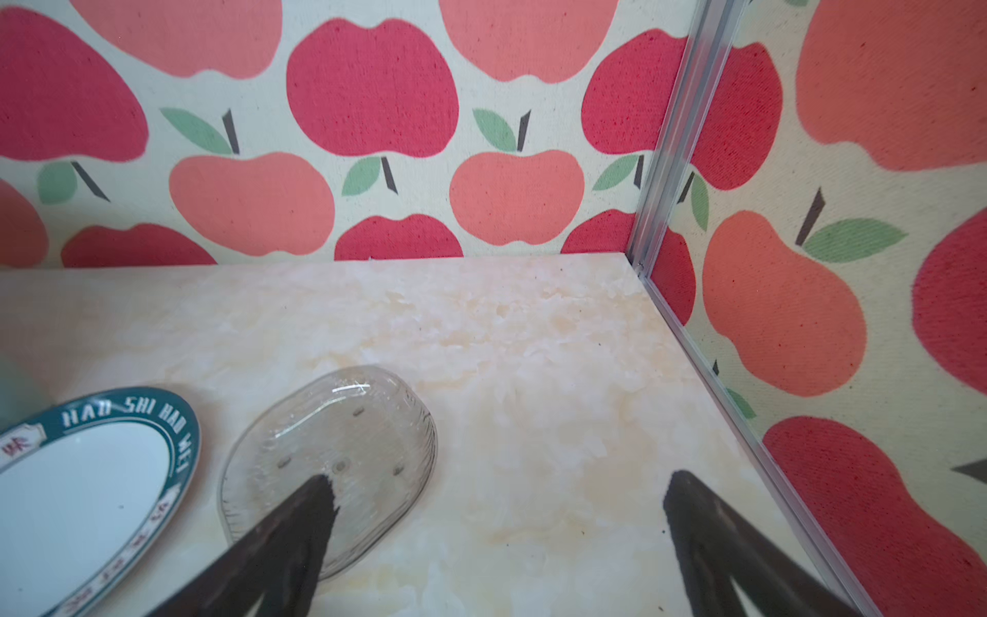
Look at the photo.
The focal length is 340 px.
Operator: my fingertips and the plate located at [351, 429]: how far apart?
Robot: about 24.2 centimeters
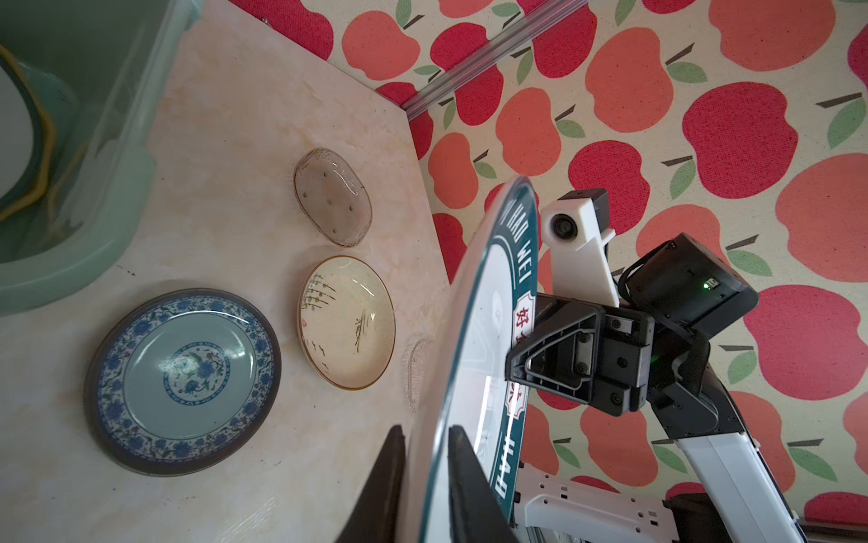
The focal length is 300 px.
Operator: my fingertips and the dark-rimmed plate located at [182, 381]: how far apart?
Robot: about 29.4 centimeters
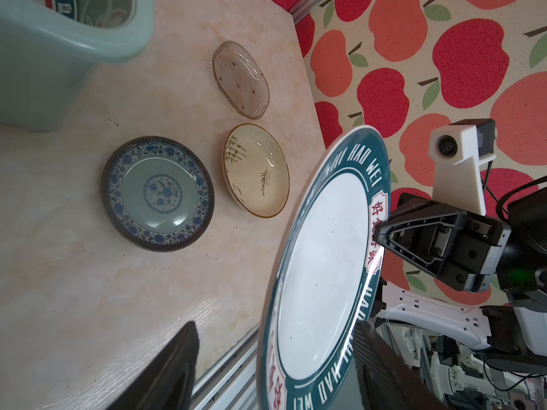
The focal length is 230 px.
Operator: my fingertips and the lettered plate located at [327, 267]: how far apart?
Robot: about 8.2 centimeters
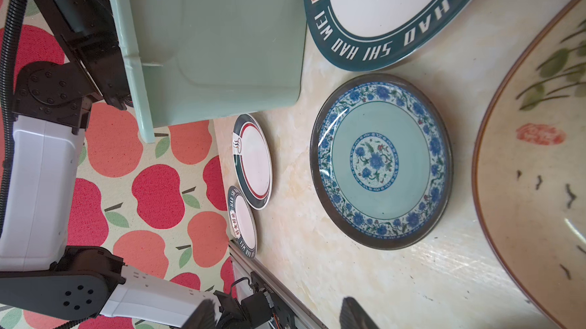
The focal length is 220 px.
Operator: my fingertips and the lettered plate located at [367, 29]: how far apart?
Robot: about 22.2 centimeters
